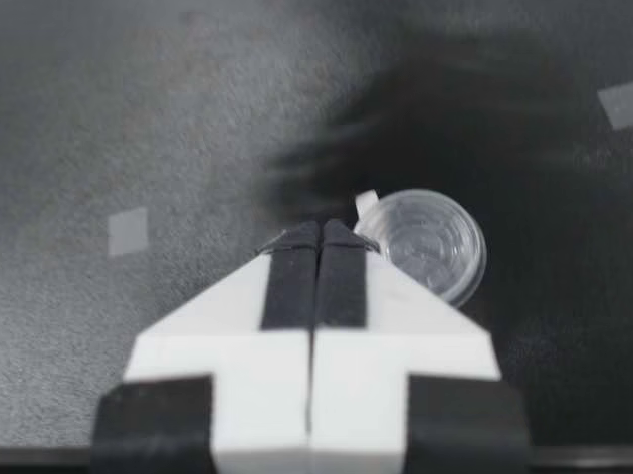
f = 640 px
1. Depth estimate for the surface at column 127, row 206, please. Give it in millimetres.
About 296 mm
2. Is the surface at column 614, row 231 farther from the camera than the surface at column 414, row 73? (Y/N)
N
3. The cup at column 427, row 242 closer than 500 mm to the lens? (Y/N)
Y
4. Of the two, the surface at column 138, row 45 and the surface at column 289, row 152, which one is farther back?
The surface at column 138, row 45
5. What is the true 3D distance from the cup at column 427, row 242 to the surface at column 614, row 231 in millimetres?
About 70 mm
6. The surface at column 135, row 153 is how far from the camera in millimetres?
About 308 mm
